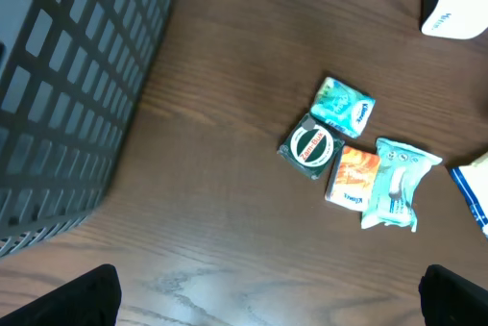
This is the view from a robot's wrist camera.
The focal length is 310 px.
<question>Give me the side offset to the green packet located at (x=310, y=147), measured from the fingertips.</question>
<answer>Right by 5.6 cm</answer>
<question>Question for the scene: gripper goes 20 cm ahead in its facing direction — is the green packet located at (x=310, y=147) still beyond it? Yes or no?</question>
<answer>Yes</answer>
